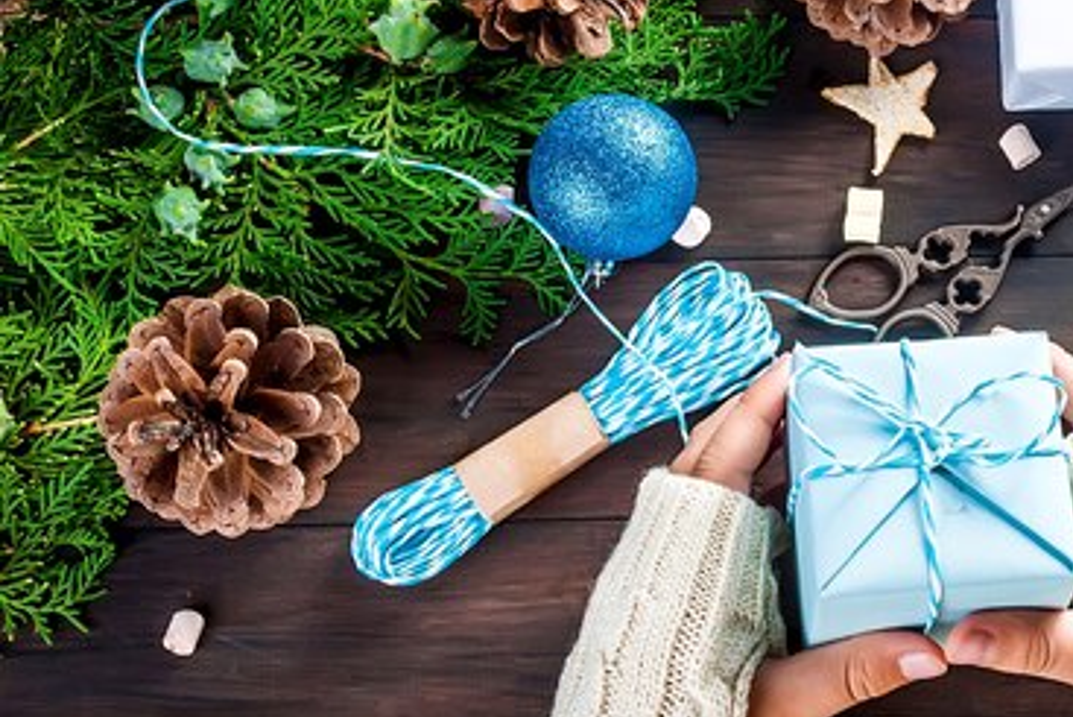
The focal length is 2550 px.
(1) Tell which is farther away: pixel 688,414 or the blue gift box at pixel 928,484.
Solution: Pixel 688,414 sits farther back.
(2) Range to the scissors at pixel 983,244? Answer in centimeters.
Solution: Roughly 69.2 centimeters from the viewpoint.
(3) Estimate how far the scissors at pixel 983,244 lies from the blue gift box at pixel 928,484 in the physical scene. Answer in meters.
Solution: Roughly 0.122 meters.
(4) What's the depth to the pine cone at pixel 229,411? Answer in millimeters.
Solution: 624 millimeters.
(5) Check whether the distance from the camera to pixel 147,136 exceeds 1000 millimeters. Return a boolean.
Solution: False
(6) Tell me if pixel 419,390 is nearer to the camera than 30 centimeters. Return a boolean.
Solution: False
